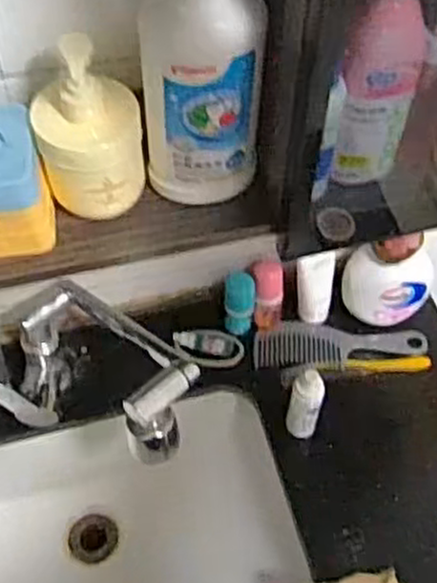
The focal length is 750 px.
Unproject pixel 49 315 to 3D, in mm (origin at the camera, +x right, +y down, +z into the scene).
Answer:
(-168, 24, 758)

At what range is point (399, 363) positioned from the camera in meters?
0.885

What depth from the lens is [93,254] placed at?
2.074 feet

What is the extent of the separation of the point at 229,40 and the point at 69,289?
349 mm

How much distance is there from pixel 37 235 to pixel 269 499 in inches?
16.75

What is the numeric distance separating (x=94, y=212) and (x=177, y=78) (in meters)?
0.132

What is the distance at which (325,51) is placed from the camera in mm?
536

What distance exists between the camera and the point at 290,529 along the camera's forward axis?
31.76 inches

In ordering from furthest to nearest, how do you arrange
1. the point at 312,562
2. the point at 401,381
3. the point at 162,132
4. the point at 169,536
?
the point at 169,536, the point at 401,381, the point at 312,562, the point at 162,132

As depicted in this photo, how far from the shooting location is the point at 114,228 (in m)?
0.625

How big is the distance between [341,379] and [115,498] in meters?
0.342

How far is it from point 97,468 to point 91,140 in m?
0.554

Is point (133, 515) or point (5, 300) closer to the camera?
point (5, 300)

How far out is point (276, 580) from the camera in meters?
0.822

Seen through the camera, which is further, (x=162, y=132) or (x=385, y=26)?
(x=162, y=132)

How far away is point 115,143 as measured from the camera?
56.6cm

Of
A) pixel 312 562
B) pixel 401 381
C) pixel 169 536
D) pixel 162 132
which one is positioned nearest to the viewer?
pixel 162 132

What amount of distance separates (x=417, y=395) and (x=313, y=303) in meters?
0.165

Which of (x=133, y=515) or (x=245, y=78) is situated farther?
(x=133, y=515)

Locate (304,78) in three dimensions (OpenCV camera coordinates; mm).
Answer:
(64, -156, 546)

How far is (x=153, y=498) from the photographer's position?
985mm

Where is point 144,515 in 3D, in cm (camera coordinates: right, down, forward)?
(-9.6, 29.3, 98.5)

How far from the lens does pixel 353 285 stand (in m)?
0.872
